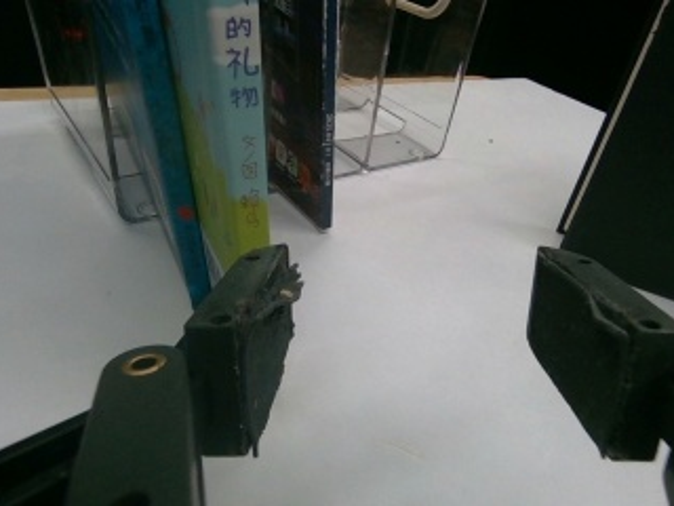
<question>the depth at pixel (561, 281) (cm)? Format: JSON</question>
<answer>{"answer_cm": 7.9}</answer>
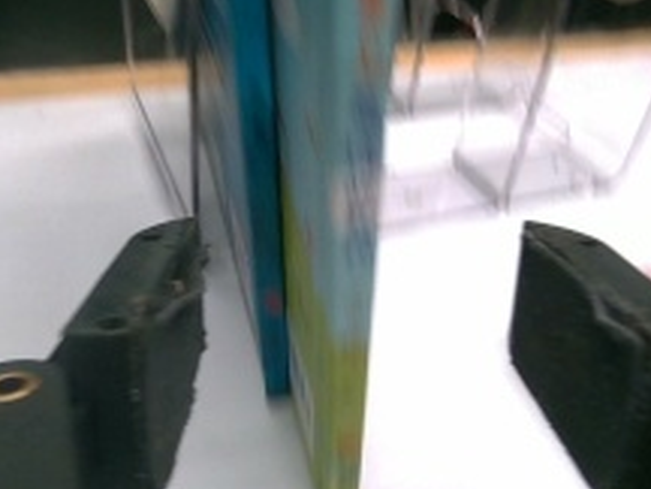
<question>the depth at pixel (595, 258) (cm)? Format: JSON</question>
<answer>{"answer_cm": 9.2}</answer>
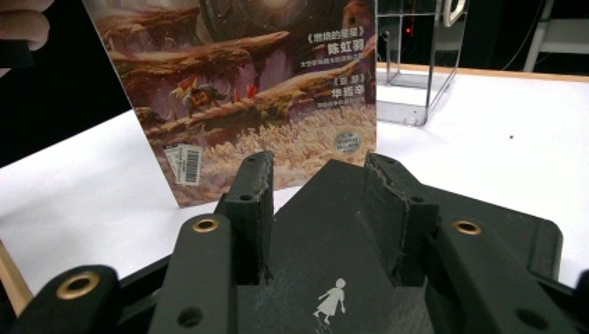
<question>the depth at pixel (204, 118) (cm)? Format: JSON</question>
<answer>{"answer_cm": 24.7}</answer>
